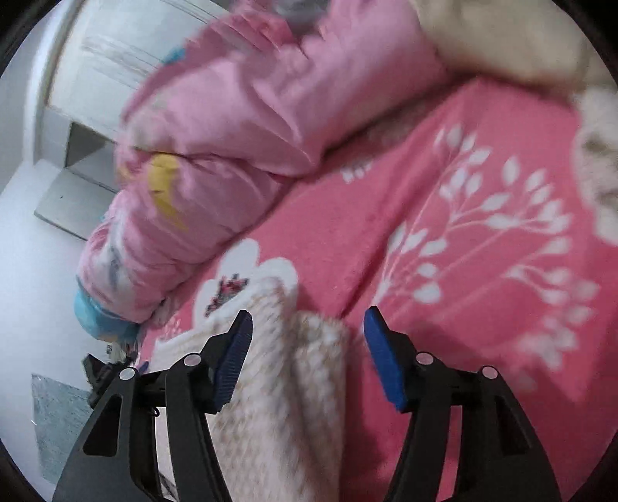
- closest between the spot at pixel [374, 331] and the spot at pixel [384, 245]: The spot at pixel [374, 331].
- the spot at pixel [453, 432] observed depth: 85 millimetres.
- depth diff the spot at pixel [422, 198] - the spot at pixel [486, 219]: 40 millimetres.
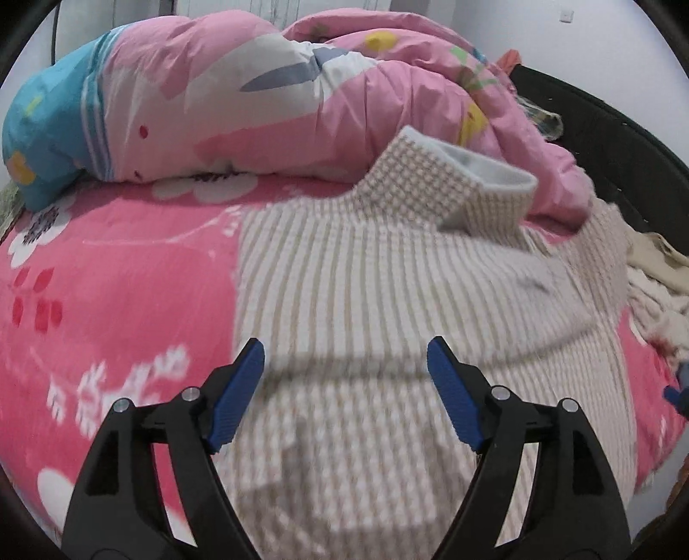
- closest between the spot at pixel [422, 384] and the spot at pixel [405, 92]: The spot at pixel [422, 384].
- the spot at pixel [304, 413] observed depth: 149 millimetres.
- depth diff the spot at pixel [236, 239] - the spot at pixel [423, 405]: 120 millimetres.
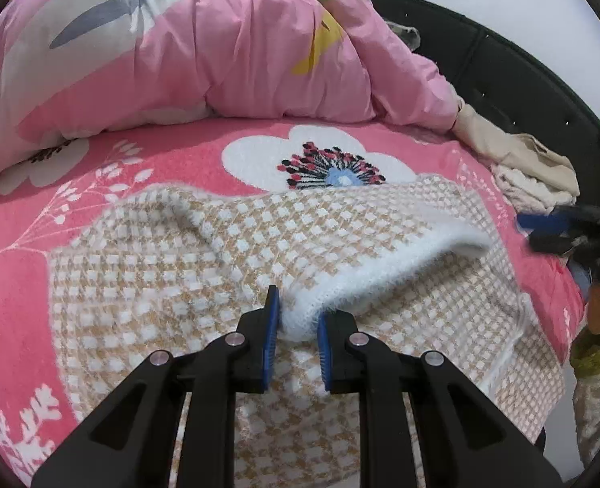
- closest between the spot at pixel [127, 306] and the spot at pixel [381, 157]: The spot at pixel [127, 306].
- the spot at pixel [116, 142] observed depth: 219 millimetres.
